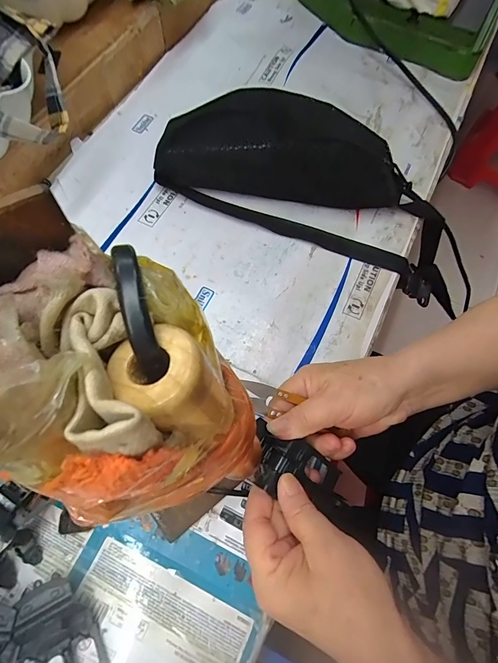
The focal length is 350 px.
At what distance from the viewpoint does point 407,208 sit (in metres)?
0.419

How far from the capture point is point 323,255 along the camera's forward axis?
1.307 feet

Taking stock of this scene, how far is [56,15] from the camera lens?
0.429 m

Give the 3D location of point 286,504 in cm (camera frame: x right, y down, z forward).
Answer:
(2.5, 11.7, 23.8)

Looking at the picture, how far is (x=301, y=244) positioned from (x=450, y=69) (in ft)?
1.406

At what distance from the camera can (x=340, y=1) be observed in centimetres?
55.7

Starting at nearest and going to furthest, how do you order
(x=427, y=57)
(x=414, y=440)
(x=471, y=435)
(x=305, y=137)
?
(x=471, y=435) → (x=305, y=137) → (x=414, y=440) → (x=427, y=57)

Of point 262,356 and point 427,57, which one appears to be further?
point 427,57

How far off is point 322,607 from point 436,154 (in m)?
0.522

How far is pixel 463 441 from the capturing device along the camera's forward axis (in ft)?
1.123

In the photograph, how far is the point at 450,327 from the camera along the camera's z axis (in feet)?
0.971

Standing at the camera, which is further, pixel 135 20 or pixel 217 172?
pixel 135 20

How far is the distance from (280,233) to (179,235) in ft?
0.382

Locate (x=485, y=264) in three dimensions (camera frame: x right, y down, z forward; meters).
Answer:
(1.015, -0.287, 1.508)

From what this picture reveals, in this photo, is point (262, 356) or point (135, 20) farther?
point (135, 20)

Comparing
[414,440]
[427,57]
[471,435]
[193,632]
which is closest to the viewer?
[193,632]

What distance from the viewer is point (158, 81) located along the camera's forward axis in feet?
1.582

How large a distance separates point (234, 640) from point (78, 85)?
58.1 cm

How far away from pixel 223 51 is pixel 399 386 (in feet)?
1.760

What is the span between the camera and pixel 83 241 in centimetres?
6.5

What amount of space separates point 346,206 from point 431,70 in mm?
328

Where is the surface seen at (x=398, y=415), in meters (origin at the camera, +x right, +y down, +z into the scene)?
(0.117, 0.066, 0.276)

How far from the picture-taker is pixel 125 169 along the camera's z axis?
0.440m
